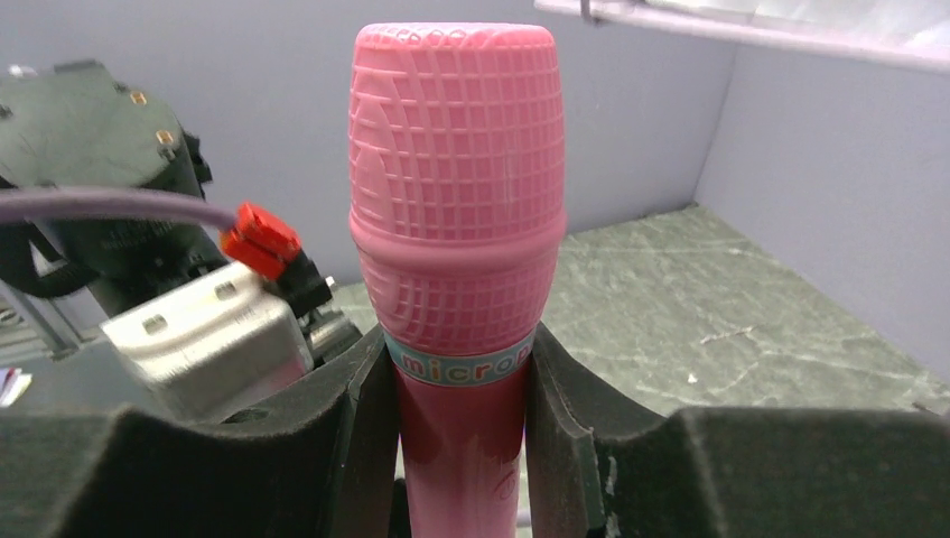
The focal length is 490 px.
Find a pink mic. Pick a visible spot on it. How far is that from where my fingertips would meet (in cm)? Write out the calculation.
Where the fingertips would meet: at (465, 328), depth ≈ 14.9 cm
Pink mic: at (454, 224), depth ≈ 8.4 cm
Forward = object depth - fingertip depth = 8.4 - 14.9 = -6.5 cm
Right of the fingertips ≈ 0.1 cm
Down from the fingertips ≈ -2.6 cm
Distance = √(forward² + right² + down²) = √((-6.5)² + 0.1² + (-2.6)²) = 7.0 cm
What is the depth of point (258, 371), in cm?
14.0
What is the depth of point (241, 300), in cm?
14.2
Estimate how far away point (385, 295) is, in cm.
9.5
